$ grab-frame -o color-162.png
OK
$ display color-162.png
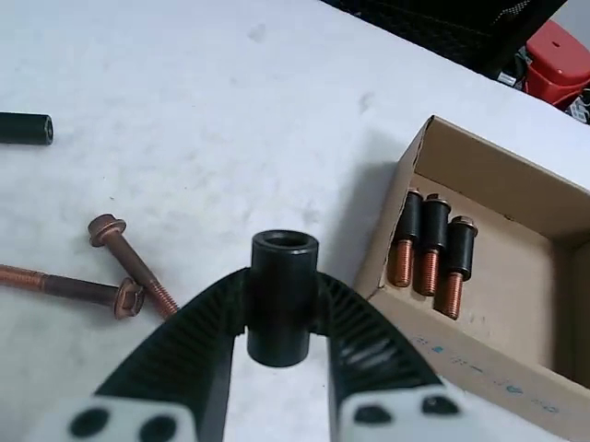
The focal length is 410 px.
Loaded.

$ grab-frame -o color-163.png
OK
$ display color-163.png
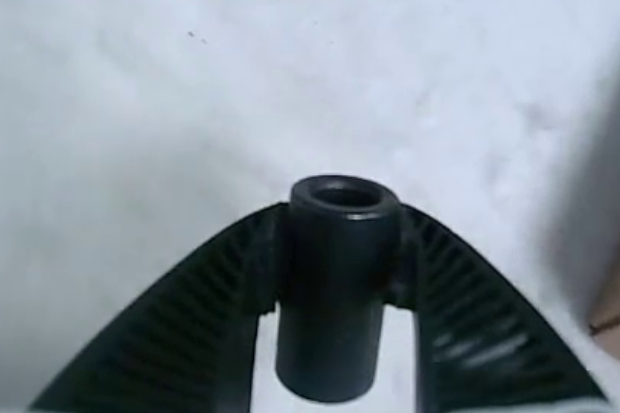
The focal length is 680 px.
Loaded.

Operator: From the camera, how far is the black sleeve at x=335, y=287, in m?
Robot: 0.120m.
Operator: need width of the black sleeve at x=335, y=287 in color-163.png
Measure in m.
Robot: 0.019m.
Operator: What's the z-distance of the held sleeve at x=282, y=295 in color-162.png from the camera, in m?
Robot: 0.119m.
